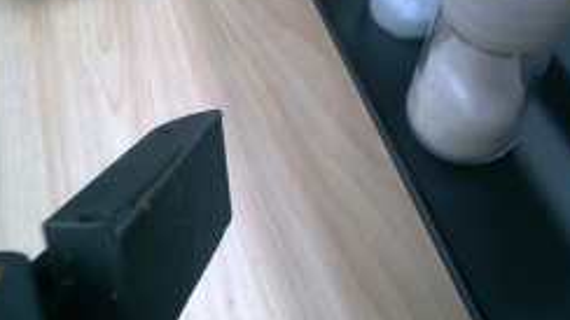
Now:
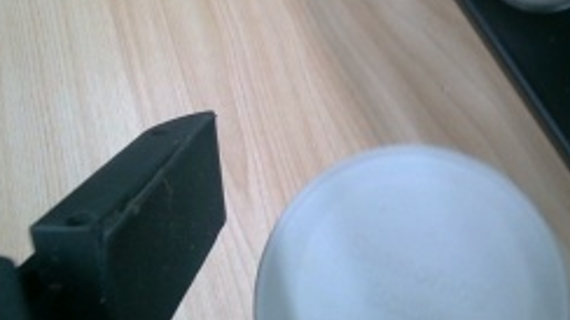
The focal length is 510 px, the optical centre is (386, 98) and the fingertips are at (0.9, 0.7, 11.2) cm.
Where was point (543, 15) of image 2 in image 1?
[468, 163]
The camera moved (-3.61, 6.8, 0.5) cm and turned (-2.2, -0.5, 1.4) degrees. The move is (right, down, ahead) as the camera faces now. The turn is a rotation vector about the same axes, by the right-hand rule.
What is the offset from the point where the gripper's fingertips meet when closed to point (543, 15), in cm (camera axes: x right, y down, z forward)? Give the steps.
Same point in image 1: (468, 163)
Lens distortion: small
With the camera's turn undone = (468, 163) rotated by (2.2, 0.5, -1.4) degrees = (474, 141)
Shift in y = 141 - 15 = 126 px
Pixels from centre = 141 - 98 = 43 px
Depth = (focal length * move down - pixels from centre * move ahead) / shift = (510 * 6.8 - 43 * 0.5) / 126 = (3468 - 21.5) / 126 = 3446.5 / 126 = 27.4 cm
Right of the camera = (x - centre x) * depth / focal length = (543 - 386) * 27.4 / 510 = 8.4 cm
Down from the camera = (y - centre y) * depth / focal length = (15 - 98) * 27.4 / 510 = -4.5 cm
Offset = (right, down, depth) - fingertips = (8.4, -4.5, 27.4) - (0.9, 0.7, 11.2) = (7.5, -5.2, 16.2) cm
Would the fingertips close on that exact spot? no
